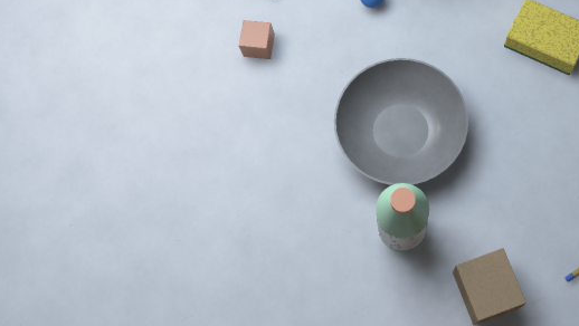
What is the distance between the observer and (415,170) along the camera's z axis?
46.45 inches

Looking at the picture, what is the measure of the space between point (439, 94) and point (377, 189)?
0.164 meters

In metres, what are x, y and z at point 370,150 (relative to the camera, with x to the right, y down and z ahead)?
(0.117, -0.019, 1.206)

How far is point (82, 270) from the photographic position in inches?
47.96

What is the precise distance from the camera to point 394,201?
39.56 inches

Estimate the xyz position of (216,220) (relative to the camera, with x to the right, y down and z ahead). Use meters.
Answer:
(-0.104, 0.082, 1.213)

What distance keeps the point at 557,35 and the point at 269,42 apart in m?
0.418

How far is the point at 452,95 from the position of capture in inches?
46.49

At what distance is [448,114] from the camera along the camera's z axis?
1191 millimetres

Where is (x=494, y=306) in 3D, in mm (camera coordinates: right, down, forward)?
(263, 184, 1062)

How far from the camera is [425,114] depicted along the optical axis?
121.2cm

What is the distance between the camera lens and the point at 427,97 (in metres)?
1.211

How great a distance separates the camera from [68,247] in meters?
1.230

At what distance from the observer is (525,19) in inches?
47.06
